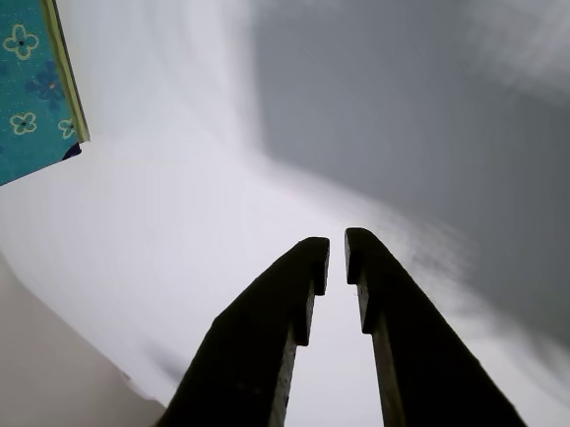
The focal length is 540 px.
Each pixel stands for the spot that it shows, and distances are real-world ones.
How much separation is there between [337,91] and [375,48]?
0.019 m

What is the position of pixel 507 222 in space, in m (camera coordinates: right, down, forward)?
(0.058, 0.003, 0.132)

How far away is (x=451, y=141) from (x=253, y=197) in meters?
0.078

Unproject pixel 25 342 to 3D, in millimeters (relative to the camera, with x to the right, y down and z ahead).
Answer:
(-388, 188, 673)

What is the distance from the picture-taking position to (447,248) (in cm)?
14.8

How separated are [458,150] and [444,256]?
3.3 cm

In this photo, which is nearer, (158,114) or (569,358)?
(569,358)

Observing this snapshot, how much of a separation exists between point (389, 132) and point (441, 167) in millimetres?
17

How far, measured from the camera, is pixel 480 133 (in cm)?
12.5

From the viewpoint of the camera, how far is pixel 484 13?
0.109 metres

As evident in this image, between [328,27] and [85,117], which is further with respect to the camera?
[85,117]

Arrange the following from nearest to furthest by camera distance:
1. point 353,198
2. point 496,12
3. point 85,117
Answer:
point 496,12 < point 353,198 < point 85,117

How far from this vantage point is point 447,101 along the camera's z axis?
12.8 cm

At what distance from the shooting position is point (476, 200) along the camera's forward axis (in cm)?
13.5

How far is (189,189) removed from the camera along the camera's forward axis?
210 millimetres

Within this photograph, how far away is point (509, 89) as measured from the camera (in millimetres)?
114

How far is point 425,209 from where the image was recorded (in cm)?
14.7

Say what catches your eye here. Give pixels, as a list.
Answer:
- box (21, 85)
